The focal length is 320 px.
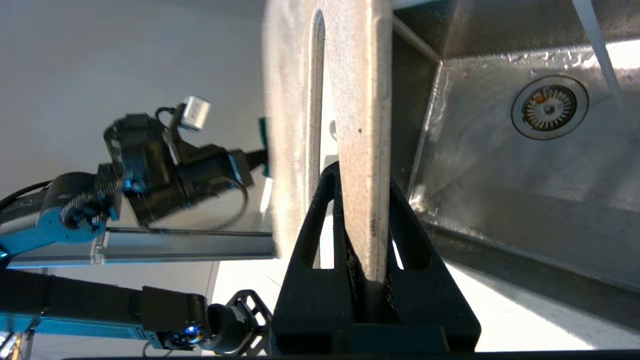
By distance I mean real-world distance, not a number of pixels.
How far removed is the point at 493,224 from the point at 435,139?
0.218 meters

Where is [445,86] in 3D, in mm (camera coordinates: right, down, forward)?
(274, -208, 710)

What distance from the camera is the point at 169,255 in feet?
2.162

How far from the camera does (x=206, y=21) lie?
0.573 metres

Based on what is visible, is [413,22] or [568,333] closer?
[568,333]

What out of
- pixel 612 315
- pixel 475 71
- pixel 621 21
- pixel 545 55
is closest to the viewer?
pixel 612 315

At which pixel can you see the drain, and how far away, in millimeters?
(548, 105), 560 millimeters

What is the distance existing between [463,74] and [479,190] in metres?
0.251

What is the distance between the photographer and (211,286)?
247.4 centimetres

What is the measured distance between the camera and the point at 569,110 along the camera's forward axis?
0.536m

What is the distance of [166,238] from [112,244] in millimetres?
96

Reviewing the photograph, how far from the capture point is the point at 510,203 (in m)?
0.582

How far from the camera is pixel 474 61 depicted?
667mm

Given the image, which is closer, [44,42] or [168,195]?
[168,195]

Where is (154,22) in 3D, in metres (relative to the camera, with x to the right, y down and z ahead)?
(-0.276, -0.261, 0.530)

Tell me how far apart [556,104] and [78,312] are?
2.719 feet

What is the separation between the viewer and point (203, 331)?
575 millimetres

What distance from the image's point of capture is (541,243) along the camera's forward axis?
1.761 ft
